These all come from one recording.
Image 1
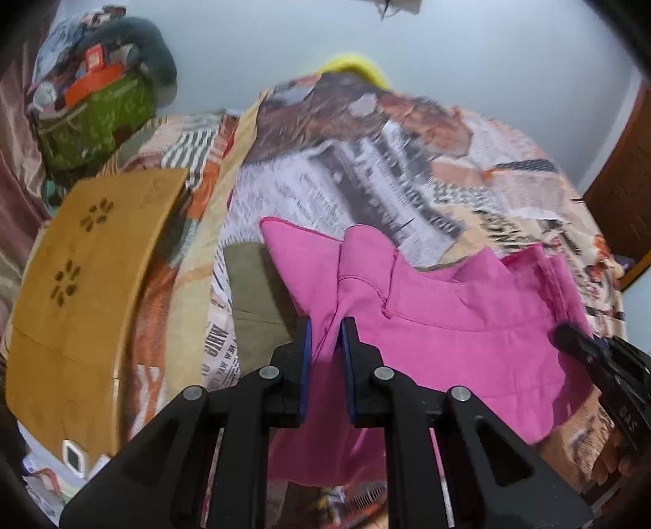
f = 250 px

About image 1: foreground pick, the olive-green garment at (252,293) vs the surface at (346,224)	olive-green garment at (252,293)
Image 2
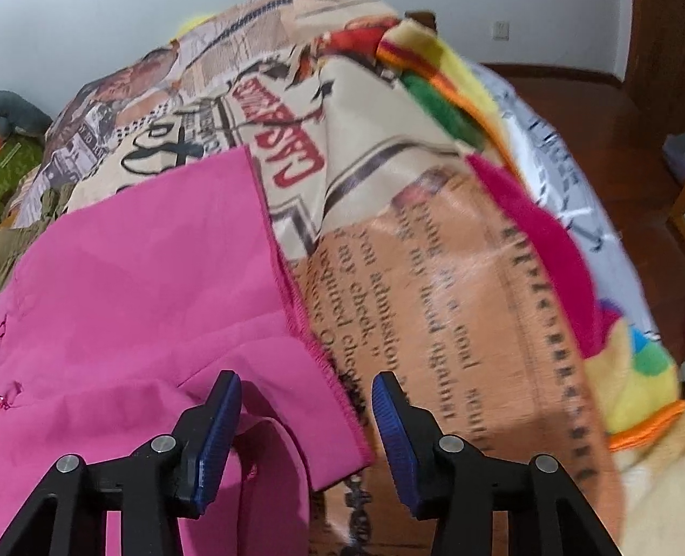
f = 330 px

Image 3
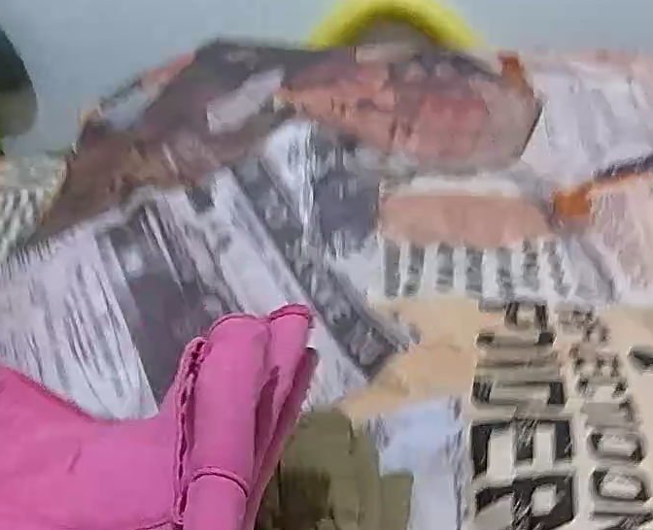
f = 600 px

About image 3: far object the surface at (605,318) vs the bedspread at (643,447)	surface at (605,318)
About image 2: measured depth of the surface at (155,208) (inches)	7.9
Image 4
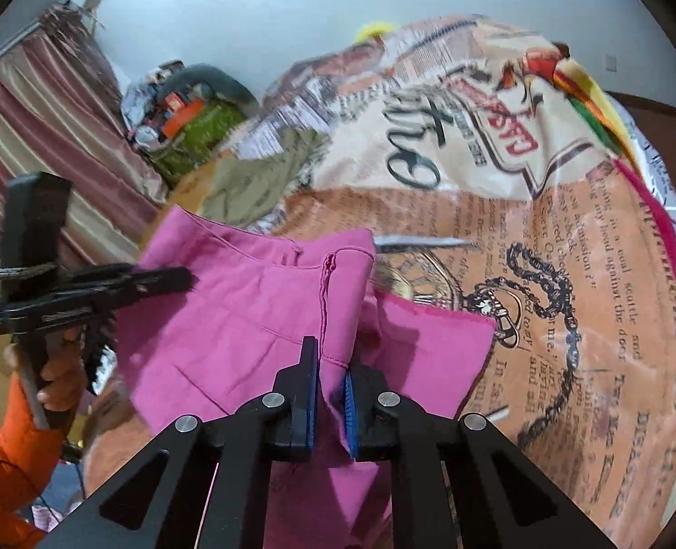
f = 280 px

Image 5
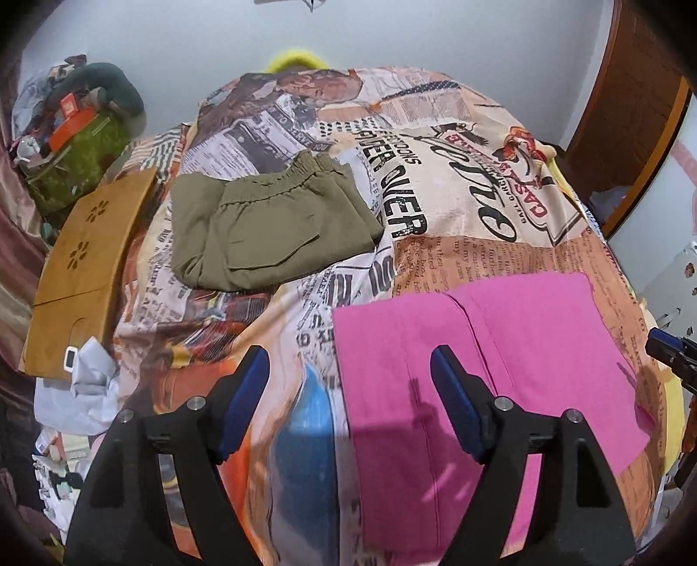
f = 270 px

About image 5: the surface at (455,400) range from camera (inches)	3.3
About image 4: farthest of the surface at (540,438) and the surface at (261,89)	surface at (261,89)
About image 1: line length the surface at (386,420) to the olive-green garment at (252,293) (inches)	5.9
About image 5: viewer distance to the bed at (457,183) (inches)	12.3
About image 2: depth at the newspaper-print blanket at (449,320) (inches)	5.5
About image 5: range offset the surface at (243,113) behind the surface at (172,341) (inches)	8.5
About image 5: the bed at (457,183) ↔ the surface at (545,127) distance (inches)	84.2
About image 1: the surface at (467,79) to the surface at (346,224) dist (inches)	49.4
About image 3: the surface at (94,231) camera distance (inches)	16.2
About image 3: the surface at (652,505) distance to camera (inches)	6.7
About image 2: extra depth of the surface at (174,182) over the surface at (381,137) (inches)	1.4
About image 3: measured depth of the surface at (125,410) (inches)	12.3
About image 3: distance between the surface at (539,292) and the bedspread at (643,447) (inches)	6.2
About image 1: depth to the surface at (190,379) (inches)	6.8
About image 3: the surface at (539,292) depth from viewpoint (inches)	13.5
